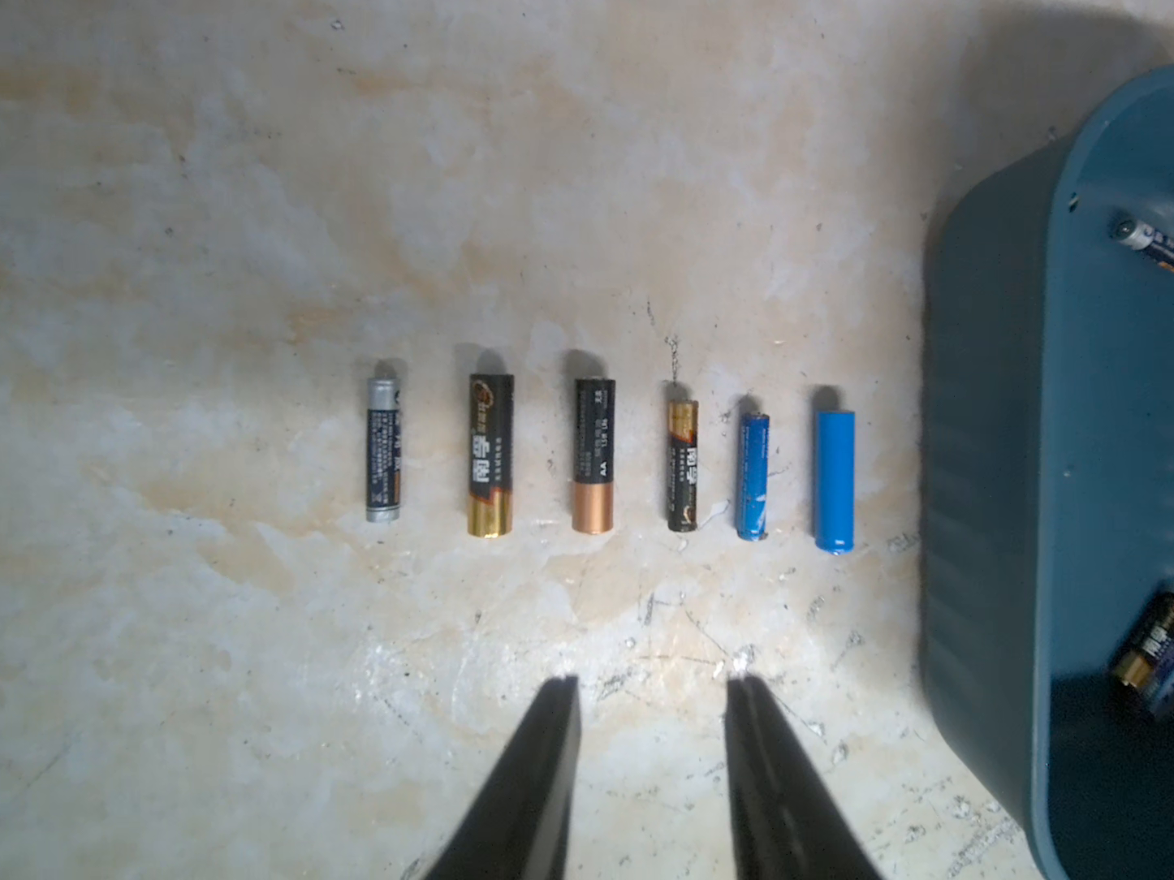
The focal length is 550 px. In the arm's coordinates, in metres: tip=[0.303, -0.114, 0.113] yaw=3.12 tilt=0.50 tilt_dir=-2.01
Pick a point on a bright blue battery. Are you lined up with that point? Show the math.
Bright blue battery: pixel (753, 424)
Spot straight below the gripper: (609, 542)
Offset right in the picture ~ 0.050 m
Offset up in the picture ~ 0.038 m
Picture right, in the arm's axes = (cos(yaw), sin(yaw)) = (cos(3.12), sin(3.12)) = (-1.000, 0.022)
Picture up, in the arm's axes = (-sin(yaw), cos(yaw)) = (-0.022, -1.000)
Move = offset right * picture right + offset up * picture up = 0.050 * (-1.000, 0.022) + 0.038 * (-0.022, -1.000) = (-0.051, -0.037) m
Target = tip + move = (0.303, -0.114) + (-0.051, -0.037) = (0.252, -0.151) m
Length of the move = sqrt((-0.051)**2 + (-0.037)**2) = 0.063 m
Lined up (within 0.02 m)? 0.063 >= 0.02, so no
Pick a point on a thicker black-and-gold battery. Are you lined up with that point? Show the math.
Thicker black-and-gold battery: pixel (488, 384)
Spot straight below the gripper: (609, 542)
Offset right in the picture ~ -0.038 m
Offset up in the picture ~ 0.052 m
Picture right, in the arm's axes = (cos(yaw), sin(yaw)) = (cos(3.12), sin(3.12)) = (-1.000, 0.022)
Picture up, in the arm's axes = (-sin(yaw), cos(yaw)) = (-0.022, -1.000)
Move = offset right * picture right + offset up * picture up = -0.038 * (-1.000, 0.022) + 0.052 * (-0.022, -1.000) = (0.037, -0.053) m
Target = tip + move = (0.303, -0.114) + (0.037, -0.053) = (0.340, -0.167) m
Length of the move = sqrt(0.037**2 + (-0.053)**2) = 0.065 m
Lined up (within 0.02 m)? 0.065 >= 0.02, so no
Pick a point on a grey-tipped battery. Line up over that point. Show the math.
Grey-tipped battery: pixel (380, 387)
Spot straight below the gripper: (609, 542)
Offset right in the picture ~ -0.071 m
Offset up in the picture ~ 0.051 m
Picture right, in the arm's axes = (cos(yaw), sin(yaw)) = (cos(3.12), sin(3.12)) = (-1.000, 0.022)
Picture up, in the arm's axes = (-sin(yaw), cos(yaw)) = (-0.022, -1.000)
Move = offset right * picture right + offset up * picture up = -0.071 * (-1.000, 0.022) + 0.051 * (-0.022, -1.000) = (0.070, -0.053) m
Target = tip + move = (0.303, -0.114) + (0.070, -0.053) = (0.373, -0.167) m
Length of the move = sqrt(0.070**2 + (-0.053)**2) = 0.088 m
Already lined up (within 0.02 m)? 0.088 >= 0.02, so no
